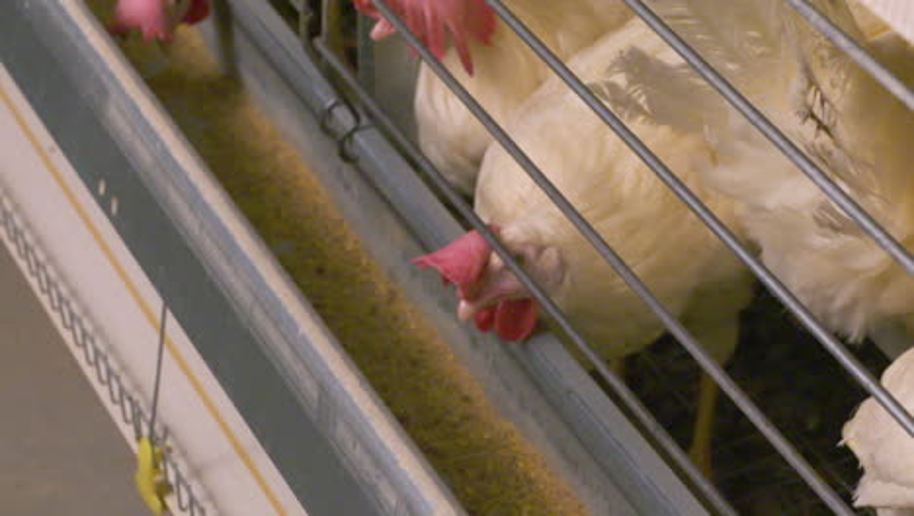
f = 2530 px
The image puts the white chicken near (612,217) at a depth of 1.4 m.
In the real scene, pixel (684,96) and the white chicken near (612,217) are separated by 0.1 m, point to point.
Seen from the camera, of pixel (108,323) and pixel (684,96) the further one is pixel (108,323).
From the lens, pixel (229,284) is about 1.4 m away.
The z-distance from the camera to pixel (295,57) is 1.5 m.
